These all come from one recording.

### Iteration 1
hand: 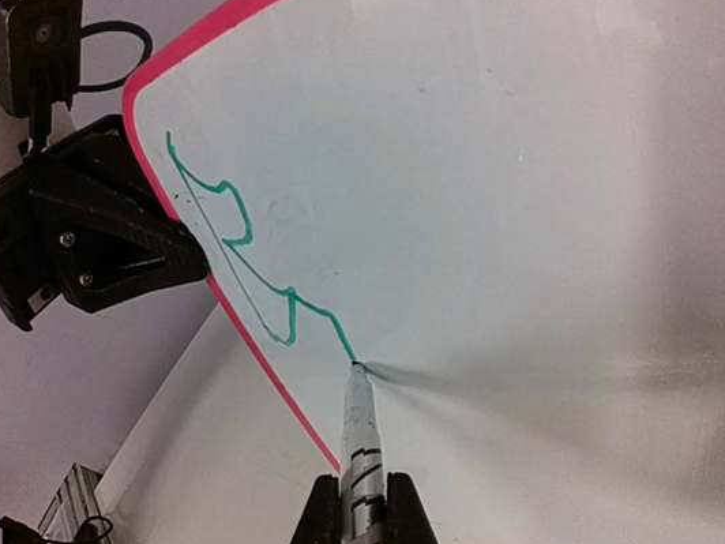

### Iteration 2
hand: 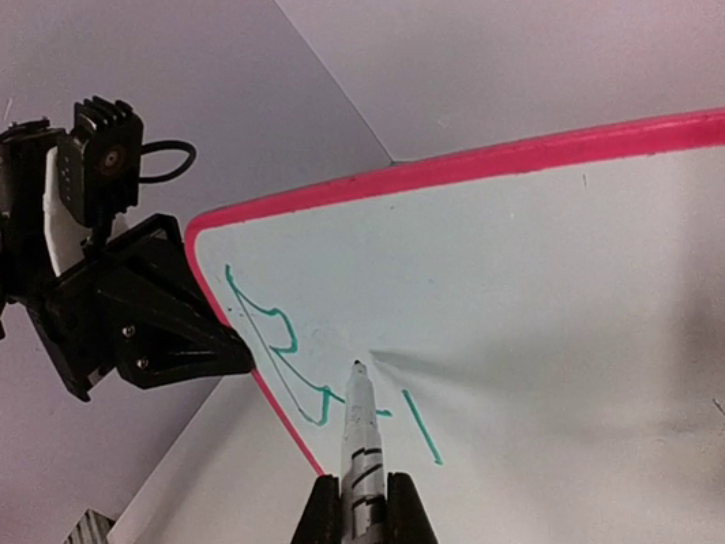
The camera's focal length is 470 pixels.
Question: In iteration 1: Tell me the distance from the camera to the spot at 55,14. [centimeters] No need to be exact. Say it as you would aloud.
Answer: Thirteen centimetres

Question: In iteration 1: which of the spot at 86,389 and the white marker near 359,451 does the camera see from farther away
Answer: The spot at 86,389

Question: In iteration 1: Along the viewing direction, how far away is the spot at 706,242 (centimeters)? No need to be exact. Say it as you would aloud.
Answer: Six centimetres

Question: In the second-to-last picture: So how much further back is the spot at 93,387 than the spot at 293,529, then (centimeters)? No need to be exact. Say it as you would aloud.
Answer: Nineteen centimetres

